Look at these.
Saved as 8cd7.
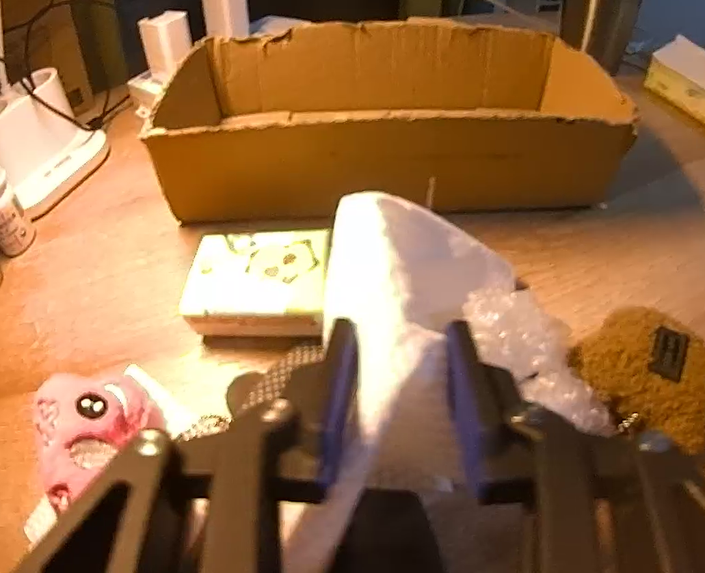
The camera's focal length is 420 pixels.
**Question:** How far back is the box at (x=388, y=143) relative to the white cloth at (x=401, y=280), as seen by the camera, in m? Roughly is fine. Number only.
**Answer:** 0.06

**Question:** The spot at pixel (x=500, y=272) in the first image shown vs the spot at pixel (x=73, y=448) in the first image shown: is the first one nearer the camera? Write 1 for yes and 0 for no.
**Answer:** 0

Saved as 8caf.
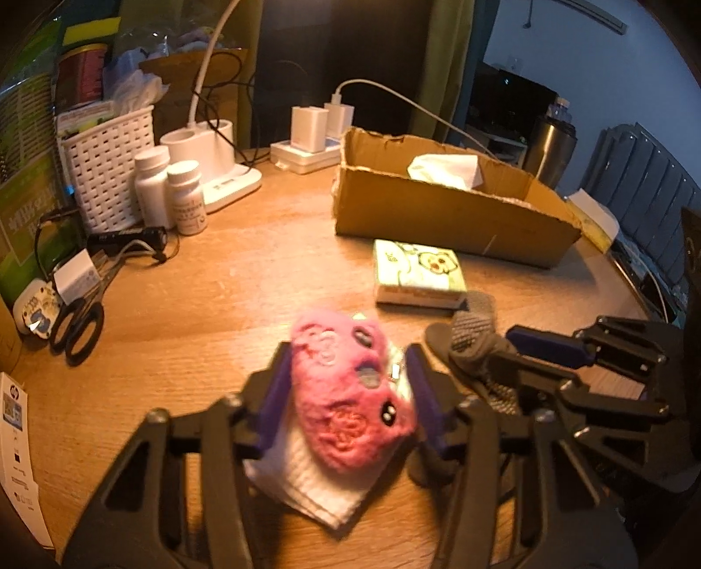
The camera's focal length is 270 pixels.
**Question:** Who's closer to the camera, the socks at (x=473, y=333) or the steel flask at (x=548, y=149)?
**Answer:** socks

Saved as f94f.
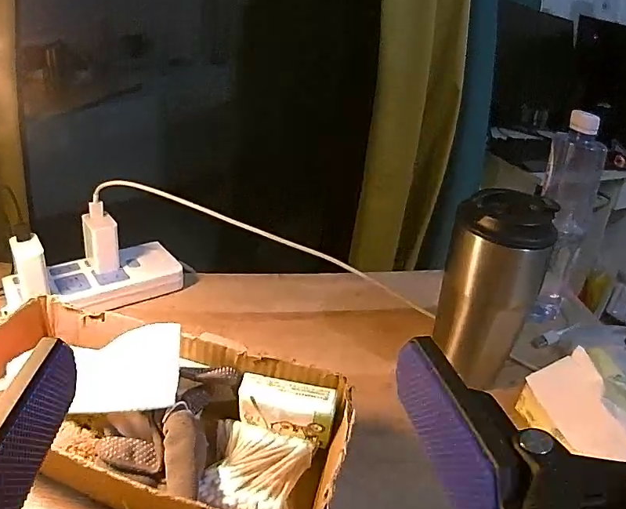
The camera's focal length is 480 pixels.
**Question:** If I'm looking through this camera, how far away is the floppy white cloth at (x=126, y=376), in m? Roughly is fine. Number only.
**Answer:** 0.29

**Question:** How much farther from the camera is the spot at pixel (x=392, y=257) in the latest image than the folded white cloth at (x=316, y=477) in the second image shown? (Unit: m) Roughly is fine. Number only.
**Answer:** 0.96

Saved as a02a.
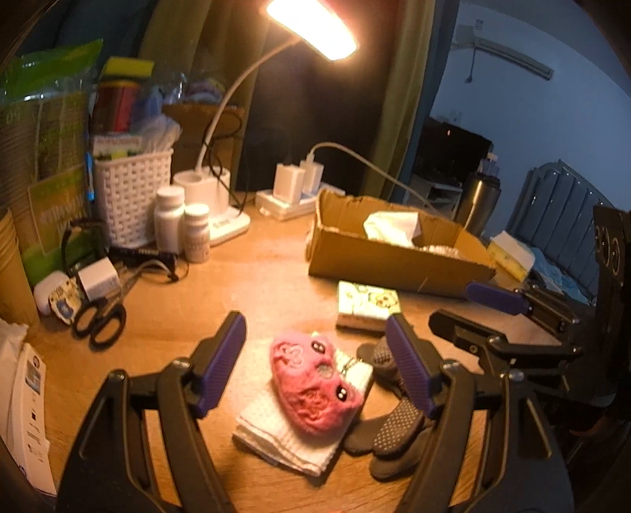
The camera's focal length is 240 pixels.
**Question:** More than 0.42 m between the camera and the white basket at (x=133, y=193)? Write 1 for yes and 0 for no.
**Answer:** 0

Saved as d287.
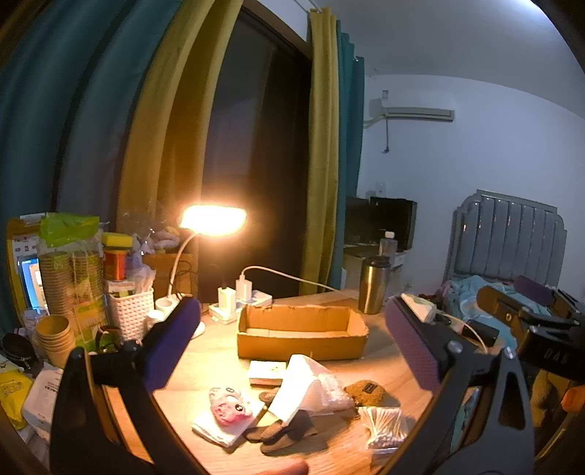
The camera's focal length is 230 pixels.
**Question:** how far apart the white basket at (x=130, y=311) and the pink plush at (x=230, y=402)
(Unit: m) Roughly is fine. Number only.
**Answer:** 0.27

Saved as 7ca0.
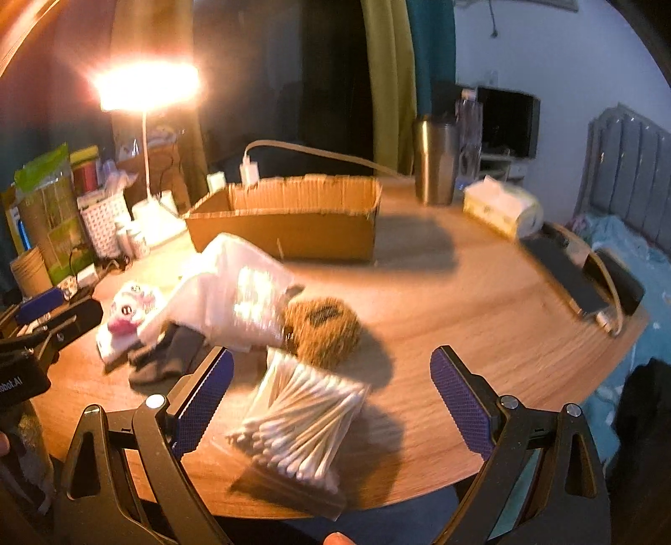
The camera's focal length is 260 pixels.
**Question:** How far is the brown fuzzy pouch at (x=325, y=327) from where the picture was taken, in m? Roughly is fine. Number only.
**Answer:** 0.19

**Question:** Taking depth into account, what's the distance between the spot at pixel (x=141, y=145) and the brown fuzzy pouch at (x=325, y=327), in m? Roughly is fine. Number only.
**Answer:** 0.59

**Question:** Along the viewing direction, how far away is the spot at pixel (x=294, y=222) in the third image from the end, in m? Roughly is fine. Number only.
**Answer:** 0.40

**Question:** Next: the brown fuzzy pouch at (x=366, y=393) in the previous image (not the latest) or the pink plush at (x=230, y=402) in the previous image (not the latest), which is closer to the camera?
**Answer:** pink plush

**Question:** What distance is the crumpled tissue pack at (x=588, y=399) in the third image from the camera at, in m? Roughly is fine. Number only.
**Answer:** 0.32

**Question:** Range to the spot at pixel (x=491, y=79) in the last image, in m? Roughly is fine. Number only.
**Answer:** 1.20

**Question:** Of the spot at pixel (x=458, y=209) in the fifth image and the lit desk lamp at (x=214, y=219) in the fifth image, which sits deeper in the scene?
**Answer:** spot at pixel (x=458, y=209) in the fifth image

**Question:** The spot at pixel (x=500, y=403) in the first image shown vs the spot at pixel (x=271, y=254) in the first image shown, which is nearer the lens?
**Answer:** spot at pixel (x=500, y=403) in the first image shown

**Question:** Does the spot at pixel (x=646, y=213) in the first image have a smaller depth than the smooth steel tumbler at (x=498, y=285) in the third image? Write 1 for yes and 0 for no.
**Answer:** 1

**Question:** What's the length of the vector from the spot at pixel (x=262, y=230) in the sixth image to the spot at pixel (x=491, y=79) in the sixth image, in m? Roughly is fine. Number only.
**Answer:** 2.05

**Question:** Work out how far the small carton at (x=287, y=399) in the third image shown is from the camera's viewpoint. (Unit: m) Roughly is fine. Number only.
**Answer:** 0.31

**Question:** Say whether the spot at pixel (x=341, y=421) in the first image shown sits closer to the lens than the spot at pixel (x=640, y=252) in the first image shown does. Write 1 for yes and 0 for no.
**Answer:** 1

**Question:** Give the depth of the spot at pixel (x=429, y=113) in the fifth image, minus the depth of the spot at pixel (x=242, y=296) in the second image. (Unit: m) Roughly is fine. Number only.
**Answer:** 1.56

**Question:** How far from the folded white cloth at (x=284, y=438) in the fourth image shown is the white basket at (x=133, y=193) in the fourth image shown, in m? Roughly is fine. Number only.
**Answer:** 0.27

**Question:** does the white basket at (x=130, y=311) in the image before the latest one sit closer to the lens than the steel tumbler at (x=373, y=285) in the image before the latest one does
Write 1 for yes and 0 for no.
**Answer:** 1

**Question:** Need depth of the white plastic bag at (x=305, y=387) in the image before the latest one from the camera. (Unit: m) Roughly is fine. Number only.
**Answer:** 0.26

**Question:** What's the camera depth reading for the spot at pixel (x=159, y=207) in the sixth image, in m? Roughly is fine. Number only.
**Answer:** 0.41

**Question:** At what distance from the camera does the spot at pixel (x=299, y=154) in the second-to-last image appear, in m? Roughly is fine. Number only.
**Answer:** 1.30

